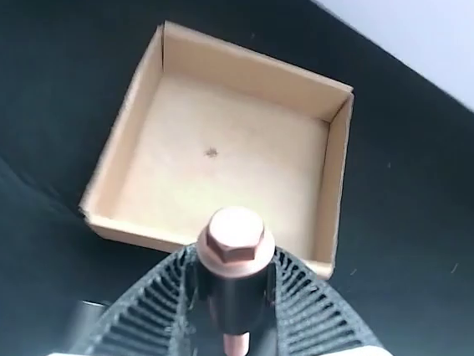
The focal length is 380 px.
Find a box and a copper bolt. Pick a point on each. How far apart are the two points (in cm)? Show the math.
Box: at (225, 159), depth ≈ 29.6 cm
Copper bolt: at (236, 232), depth ≈ 11.1 cm
Difference in the image plane ≈ 3.7 cm
Depth difference = 29.6 − 11.1 = 18.5 cm
Straight-line distance = √(difference in the image plane² + depth difference²) = √(3.7² + 18.5²) = 18.9 cm
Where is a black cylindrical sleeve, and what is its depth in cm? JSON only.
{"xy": [231, 295], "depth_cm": 11.8}
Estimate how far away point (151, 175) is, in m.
0.28
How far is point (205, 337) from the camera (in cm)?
25.5
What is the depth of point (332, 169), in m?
0.29
